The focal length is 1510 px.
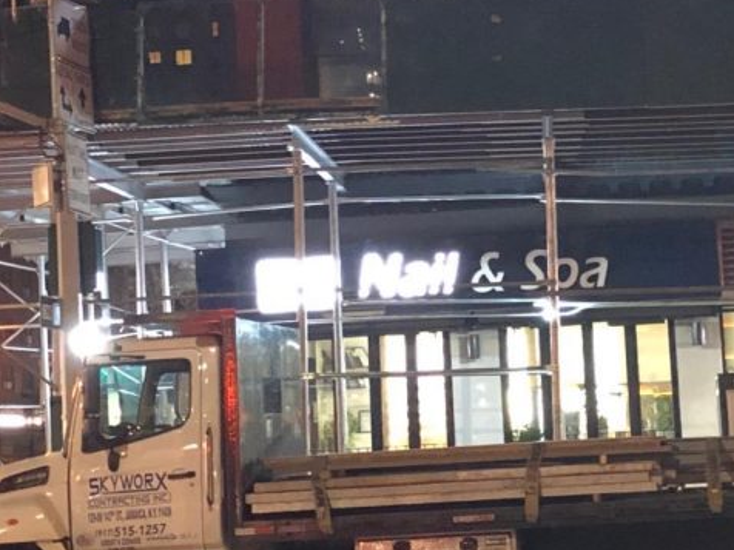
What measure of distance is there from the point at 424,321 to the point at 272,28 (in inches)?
258

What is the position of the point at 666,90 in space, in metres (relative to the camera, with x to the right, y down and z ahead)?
(2.85, -1.76, 14.16)

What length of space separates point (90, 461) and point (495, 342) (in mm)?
9634

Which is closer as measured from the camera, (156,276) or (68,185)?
(68,185)

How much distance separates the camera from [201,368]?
1184 cm

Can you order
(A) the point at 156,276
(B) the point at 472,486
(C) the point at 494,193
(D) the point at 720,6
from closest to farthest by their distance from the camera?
(B) the point at 472,486 → (D) the point at 720,6 → (C) the point at 494,193 → (A) the point at 156,276

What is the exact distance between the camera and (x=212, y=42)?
14984 millimetres

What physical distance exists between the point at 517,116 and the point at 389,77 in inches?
51.3

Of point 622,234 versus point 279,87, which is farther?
point 622,234

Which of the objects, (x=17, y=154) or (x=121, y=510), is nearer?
(x=121, y=510)

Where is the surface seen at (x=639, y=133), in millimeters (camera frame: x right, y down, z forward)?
(2859, -1491, 15675)

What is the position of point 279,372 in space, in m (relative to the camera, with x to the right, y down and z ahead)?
(-0.75, 0.84, 13.23)

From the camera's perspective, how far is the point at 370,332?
2090 cm

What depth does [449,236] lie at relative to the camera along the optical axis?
2007 cm

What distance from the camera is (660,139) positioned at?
16058 millimetres

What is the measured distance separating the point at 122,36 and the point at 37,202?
1826 millimetres

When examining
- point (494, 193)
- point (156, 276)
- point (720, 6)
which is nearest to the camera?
point (720, 6)

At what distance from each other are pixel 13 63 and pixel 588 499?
7.11 meters

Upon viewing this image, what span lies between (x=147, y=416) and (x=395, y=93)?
4.27 m

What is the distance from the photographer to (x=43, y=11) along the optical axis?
14.8 meters

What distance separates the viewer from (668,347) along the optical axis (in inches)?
798

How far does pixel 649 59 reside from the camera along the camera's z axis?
46.5 feet

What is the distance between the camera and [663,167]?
17.9 m
